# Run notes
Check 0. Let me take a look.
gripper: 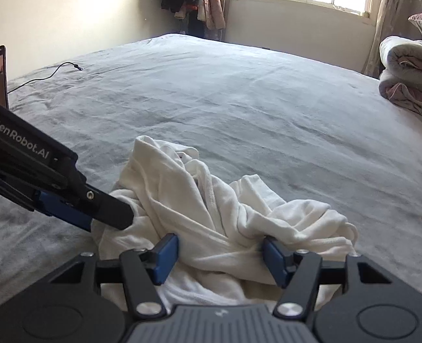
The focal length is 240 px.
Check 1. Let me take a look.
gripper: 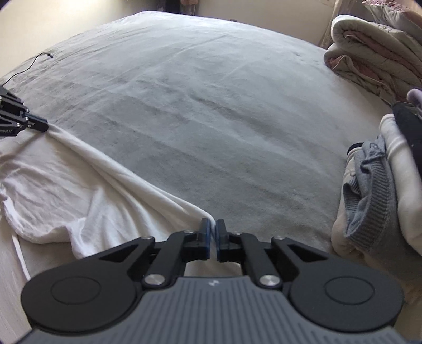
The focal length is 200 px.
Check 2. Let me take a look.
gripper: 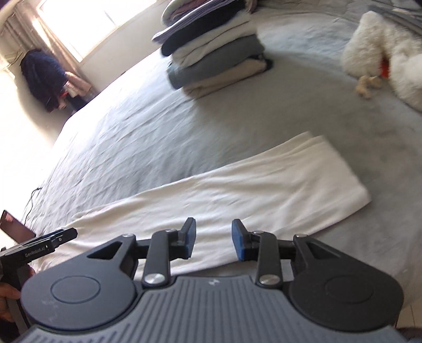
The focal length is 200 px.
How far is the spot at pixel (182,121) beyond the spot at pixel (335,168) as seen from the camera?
around 203 millimetres
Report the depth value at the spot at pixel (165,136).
around 376 millimetres
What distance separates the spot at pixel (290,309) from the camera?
around 42 millimetres
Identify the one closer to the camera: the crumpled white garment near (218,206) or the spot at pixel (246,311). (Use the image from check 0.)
the spot at pixel (246,311)
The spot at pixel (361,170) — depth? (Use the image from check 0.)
around 302 millimetres
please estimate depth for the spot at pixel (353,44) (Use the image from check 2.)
around 211 millimetres
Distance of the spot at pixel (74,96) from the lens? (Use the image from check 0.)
around 503 millimetres
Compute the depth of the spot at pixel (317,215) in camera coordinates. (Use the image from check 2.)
around 160 millimetres
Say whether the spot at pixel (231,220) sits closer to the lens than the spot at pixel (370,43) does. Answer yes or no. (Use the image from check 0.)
yes
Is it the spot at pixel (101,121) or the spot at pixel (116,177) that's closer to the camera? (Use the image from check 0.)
the spot at pixel (116,177)
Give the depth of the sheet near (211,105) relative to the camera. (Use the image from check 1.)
around 296 millimetres
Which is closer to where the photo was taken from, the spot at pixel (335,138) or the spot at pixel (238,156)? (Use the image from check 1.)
the spot at pixel (238,156)
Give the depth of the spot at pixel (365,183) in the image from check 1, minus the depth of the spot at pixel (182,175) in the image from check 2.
-144 millimetres
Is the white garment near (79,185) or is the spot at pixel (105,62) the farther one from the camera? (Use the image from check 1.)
the spot at pixel (105,62)
